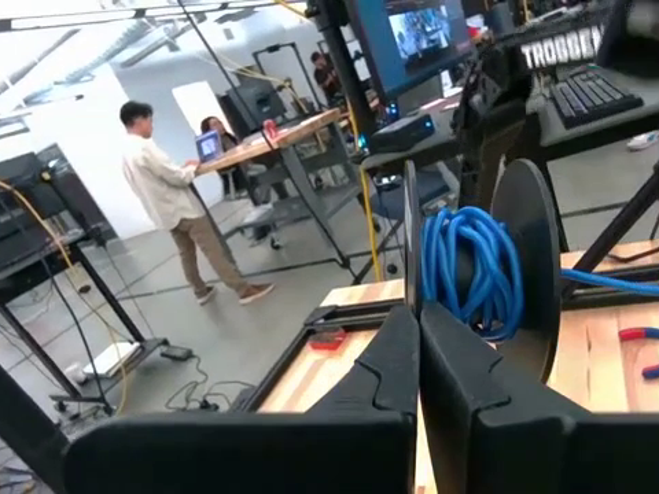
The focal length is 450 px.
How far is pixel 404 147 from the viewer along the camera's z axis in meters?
1.088

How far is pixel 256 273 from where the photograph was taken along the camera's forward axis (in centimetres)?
374.4

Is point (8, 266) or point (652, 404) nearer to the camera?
point (652, 404)

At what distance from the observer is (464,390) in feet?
0.209

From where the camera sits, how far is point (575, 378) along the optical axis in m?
0.547

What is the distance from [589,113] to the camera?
35.38 inches

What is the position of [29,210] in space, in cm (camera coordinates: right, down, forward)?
(-155.0, -18.9, 247.0)

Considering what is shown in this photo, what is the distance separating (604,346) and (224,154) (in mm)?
3096

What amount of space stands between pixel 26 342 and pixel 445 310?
3.120m

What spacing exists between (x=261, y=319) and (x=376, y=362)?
2.975 m

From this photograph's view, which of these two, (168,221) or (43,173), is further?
(168,221)

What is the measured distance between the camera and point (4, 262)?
7.843 ft

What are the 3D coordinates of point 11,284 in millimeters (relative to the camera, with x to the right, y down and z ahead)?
(-1636, 197, 2465)

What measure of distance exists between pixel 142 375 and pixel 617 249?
9.602 feet

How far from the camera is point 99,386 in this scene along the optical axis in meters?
2.716

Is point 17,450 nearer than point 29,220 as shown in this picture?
Yes

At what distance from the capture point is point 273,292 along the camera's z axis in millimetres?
3265
